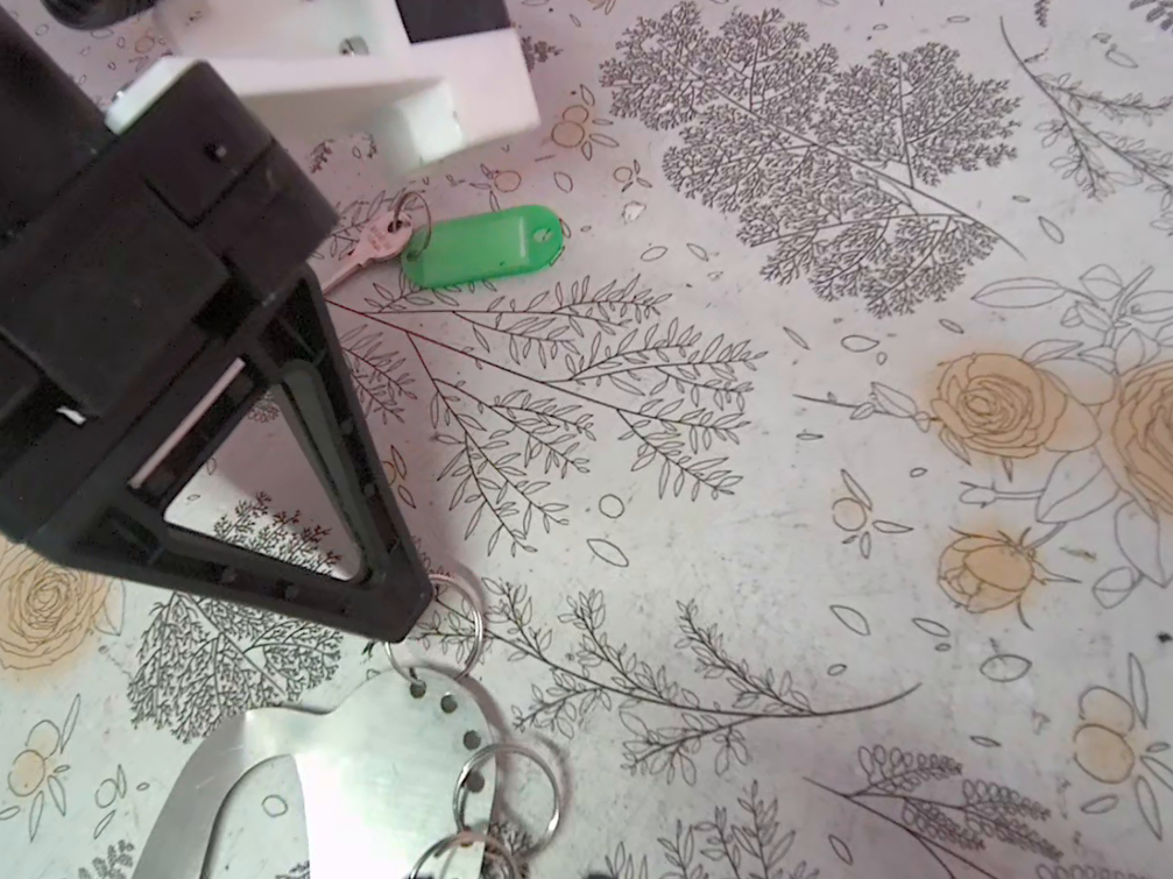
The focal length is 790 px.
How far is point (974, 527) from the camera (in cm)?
17.8
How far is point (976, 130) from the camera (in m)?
0.217
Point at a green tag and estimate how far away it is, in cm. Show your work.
Location: (507, 242)
Endpoints: (403, 263), (564, 232)
Span in pixels = sqrt((564 - 403)^2 + (263 - 232)^2) = 164 px
Physical span ≈ 4.9 cm
Distance from the camera = focal length * physical span / span in pixels = 790 * 4.9 / 164 = 23.6 cm
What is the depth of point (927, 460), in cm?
18.6
